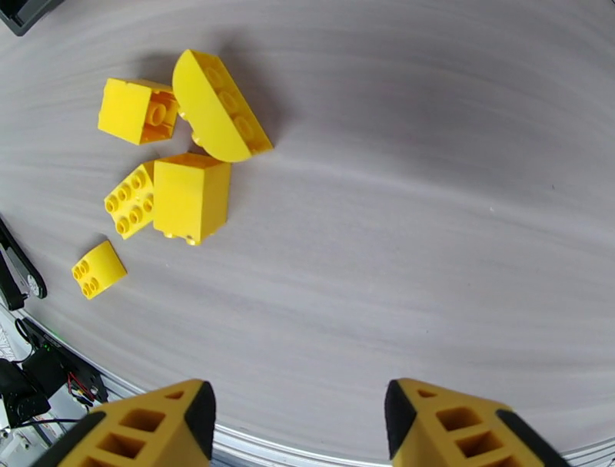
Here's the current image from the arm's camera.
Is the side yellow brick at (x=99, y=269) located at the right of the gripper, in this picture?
No.
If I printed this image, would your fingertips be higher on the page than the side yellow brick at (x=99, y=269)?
No.
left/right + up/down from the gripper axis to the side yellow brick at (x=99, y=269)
16.1 cm to the left, 3.4 cm down.
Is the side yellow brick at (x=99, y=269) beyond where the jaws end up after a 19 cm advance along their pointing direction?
No.
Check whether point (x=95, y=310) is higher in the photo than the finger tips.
Yes.
